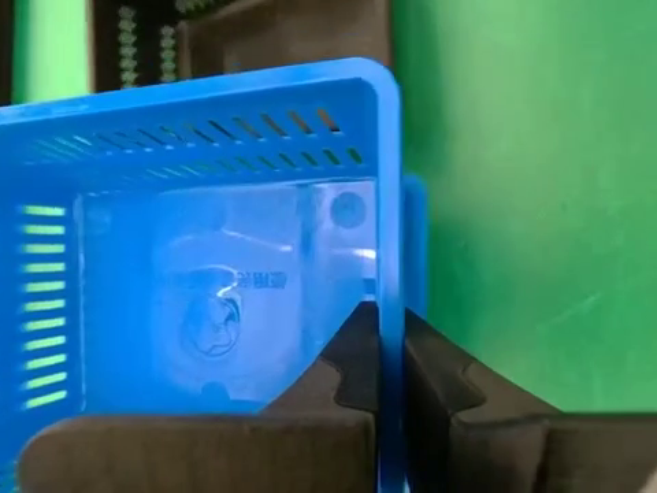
Input: Tell me how far into the scene the spot at [489, 141] sits, measured from the camera. I need it in cm.
Output: Roughly 19.5 cm.
Input: Quick check: how far is the spot at [319, 259] from the spot at [582, 34]? I need it in cm.
Output: 14.3 cm
Input: Which is at a greater distance from the camera, the spot at [434, 404] or the spot at [591, 293]?
Output: The spot at [591, 293], it's more distant.
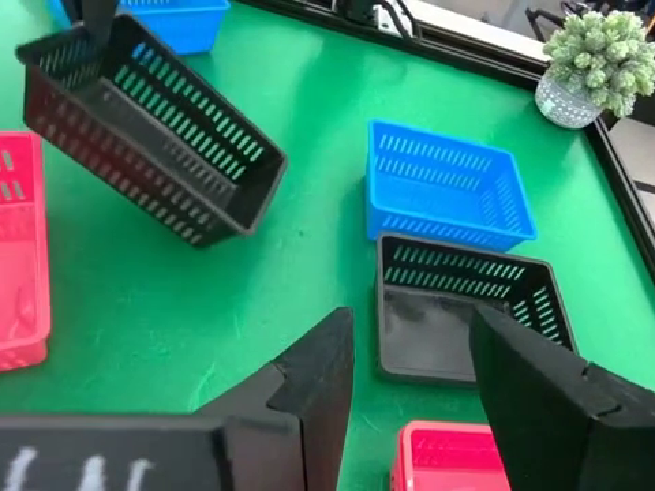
Input: Tell me how far into the scene the spot at [302, 21] sits, measured from the camera. I need it in cm.
Output: Roughly 58.7 cm.
Input: Quick check: how far is the spot at [60, 187] from the spot at [355, 97]? I need it in cm.
Output: 31.1 cm
Input: Which is at a greater distance from the camera, the spot at [37, 101] or the spot at [238, 403]?
Output: The spot at [37, 101], it's more distant.
